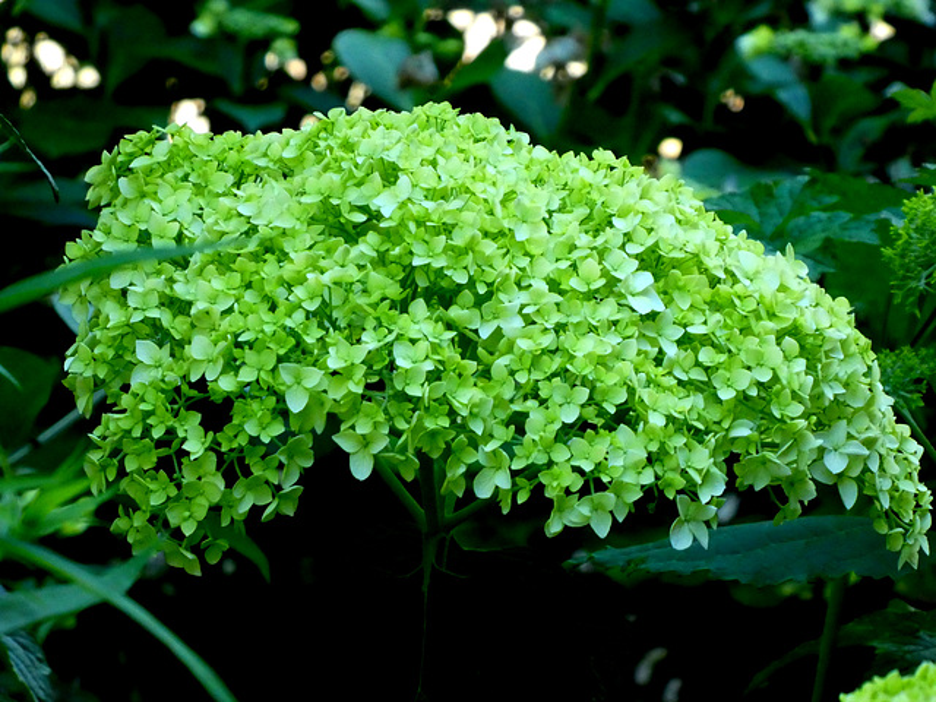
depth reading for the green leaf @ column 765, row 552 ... 41.6 centimetres.
